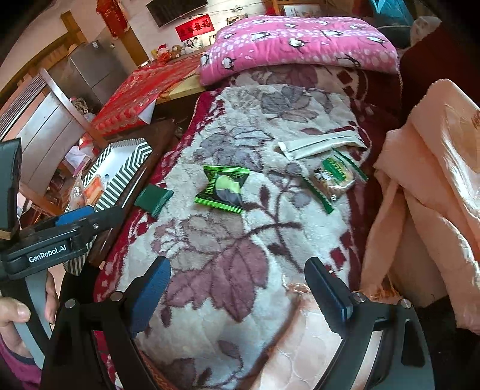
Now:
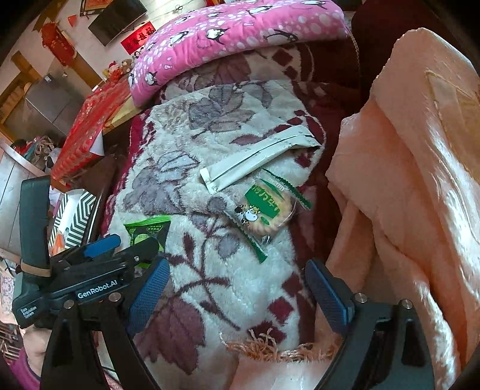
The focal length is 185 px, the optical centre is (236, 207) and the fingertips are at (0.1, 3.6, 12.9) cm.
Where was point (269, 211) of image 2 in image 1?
[339, 176]
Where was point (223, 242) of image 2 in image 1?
[297, 196]
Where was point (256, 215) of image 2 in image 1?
[330, 176]
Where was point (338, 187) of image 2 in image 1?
[385, 172]
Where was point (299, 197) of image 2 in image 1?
[359, 172]
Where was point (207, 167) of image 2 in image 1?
[283, 142]
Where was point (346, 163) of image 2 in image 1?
[391, 157]
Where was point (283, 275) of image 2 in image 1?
[340, 230]
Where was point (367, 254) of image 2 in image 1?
[400, 222]
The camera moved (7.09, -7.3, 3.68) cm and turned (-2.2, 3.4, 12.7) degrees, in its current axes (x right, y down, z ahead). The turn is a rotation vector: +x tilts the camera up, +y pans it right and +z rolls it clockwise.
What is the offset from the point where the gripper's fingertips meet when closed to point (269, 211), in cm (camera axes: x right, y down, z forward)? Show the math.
Match in image 1: (339, 176)
Lens distortion: too large to triangulate
Depth by eye ≈ 16.4 cm
Right of the camera = (x − centre x) × depth ÷ focal length = (269 − 236) × 16.4 ÷ 185 = 2.9 cm
Down from the camera = (y − centre y) × depth ÷ focal length = (211 − 207) × 16.4 ÷ 185 = 0.4 cm
Offset = (right, down, depth) − fingertips = (2.9, 0.4, 16.4) − (0.1, 3.6, 12.9) = (2.8, -3.2, 3.5) cm
Would closing now pinch that exact spot? no
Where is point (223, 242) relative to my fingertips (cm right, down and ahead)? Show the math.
Match in image 1: (297, 196)
Lens distortion: small
With the camera's turn undone = (297, 196) rotated by (2.2, -3.4, -12.7) degrees = (281, 177)
Shift in y = 177 − 242 = -65 px
Pixels from centre = 177 − 207 = -30 px
Depth = (focal length × move down − pixels from centre × move ahead) ÷ shift = (185 × (-7.3) − (-30) × 3.68) ÷ (-65) = (-1350.5 − (-110.4)) ÷ (-65) = -1240.1 ÷ (-65) = 19.1 cm
Right of the camera = (x − centre x) × depth ÷ focal length = (223 − 236) × 19.1 ÷ 185 = -1.3 cm
Down from the camera = (y − centre y) × depth ÷ focal length = (242 − 207) × 19.1 ÷ 185 = 3.6 cm
Offset = (right, down, depth) − fingertips = (-1.3, 3.6, 19.1) − (0.1, 3.6, 12.9) = (-1.4, 0.0, 6.2) cm
Would closing now pinch that exact spot? no
